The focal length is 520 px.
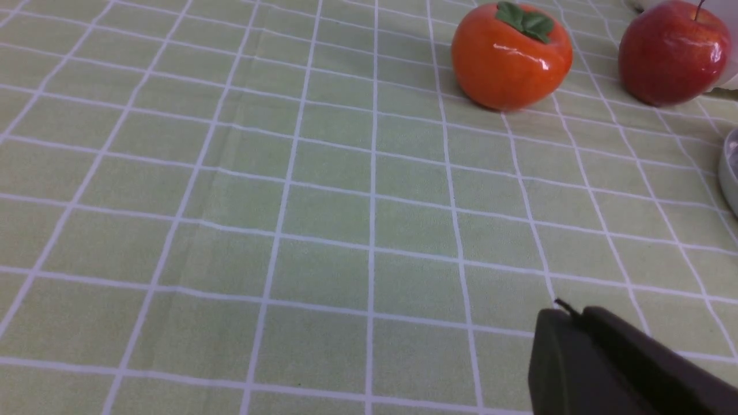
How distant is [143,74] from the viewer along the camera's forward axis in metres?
0.317

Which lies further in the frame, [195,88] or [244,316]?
[195,88]

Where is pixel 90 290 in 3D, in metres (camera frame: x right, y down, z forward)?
(-0.112, 0.031, 0.209)

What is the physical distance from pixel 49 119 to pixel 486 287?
0.790 feet

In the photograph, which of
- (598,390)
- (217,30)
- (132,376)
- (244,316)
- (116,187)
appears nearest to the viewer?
(598,390)

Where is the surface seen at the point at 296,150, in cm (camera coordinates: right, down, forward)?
(-4.3, -3.7, 29.8)

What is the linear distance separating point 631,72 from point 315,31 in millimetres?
255

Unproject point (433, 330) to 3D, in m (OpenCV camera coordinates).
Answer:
(0.027, 0.052, 0.230)

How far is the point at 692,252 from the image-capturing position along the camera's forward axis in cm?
30.9

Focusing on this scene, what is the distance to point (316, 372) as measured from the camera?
20.5 centimetres

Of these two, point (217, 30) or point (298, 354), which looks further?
point (217, 30)

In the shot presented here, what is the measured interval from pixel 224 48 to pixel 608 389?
33.3 cm

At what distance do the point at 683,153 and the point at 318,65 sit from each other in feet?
0.907

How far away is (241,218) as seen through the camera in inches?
9.95

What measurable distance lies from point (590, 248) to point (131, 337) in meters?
0.235

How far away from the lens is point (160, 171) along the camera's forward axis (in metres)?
0.264

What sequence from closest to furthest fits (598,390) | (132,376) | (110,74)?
(598,390) → (132,376) → (110,74)

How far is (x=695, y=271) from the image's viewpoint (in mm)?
297

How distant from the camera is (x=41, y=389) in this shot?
0.585ft

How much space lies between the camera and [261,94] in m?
0.328

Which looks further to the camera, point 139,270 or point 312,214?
point 312,214

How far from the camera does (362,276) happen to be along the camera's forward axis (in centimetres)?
24.4

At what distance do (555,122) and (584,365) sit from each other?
31.9 centimetres
